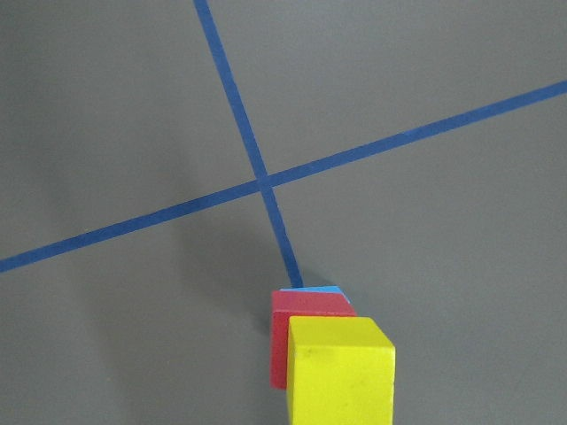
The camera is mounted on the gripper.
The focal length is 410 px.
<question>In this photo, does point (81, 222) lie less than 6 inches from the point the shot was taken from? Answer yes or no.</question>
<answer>no</answer>
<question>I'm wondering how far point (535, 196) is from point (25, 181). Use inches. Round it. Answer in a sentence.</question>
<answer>The direct distance between point (25, 181) and point (535, 196) works out to 17 inches.</answer>
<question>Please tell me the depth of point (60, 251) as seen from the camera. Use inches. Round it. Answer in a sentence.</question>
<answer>In this image, the depth of point (60, 251) is roughly 13 inches.</answer>
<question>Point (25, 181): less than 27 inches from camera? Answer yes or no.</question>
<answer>yes</answer>
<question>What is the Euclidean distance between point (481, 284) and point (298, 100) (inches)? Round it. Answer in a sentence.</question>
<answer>From point (481, 284) to point (298, 100) it is 9 inches.</answer>
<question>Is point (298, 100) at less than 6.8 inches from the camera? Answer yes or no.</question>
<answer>no</answer>
